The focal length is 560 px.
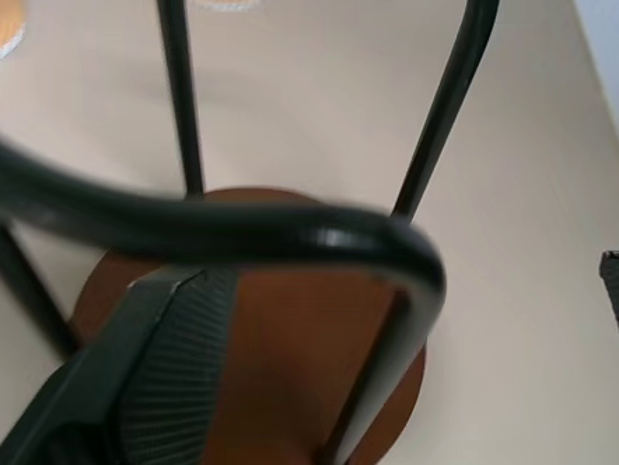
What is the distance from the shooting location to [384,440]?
0.512 feet

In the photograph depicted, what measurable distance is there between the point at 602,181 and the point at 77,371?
23.6 centimetres

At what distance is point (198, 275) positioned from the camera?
8.1 cm

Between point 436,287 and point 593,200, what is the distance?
0.631 ft

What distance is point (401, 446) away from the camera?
0.540 ft

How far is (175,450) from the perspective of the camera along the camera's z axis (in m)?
0.074

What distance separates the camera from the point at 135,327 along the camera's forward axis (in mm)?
69

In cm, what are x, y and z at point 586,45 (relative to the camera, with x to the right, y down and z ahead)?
(15.1, -10.3, 28.7)

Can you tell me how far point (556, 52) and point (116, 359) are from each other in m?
0.287

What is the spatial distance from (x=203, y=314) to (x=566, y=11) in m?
0.304

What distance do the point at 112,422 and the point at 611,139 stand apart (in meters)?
0.260

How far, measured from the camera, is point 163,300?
73mm

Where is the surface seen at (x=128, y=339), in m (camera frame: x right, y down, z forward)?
(-0.021, 0.013, 0.067)

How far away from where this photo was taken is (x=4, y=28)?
8.92 inches

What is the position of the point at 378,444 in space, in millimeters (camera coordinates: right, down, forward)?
(20, 60, 155)

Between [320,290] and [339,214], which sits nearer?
[339,214]

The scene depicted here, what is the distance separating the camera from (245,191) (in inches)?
7.96

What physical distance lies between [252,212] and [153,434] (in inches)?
1.23

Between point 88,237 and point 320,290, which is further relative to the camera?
point 320,290

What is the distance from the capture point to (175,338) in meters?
0.073
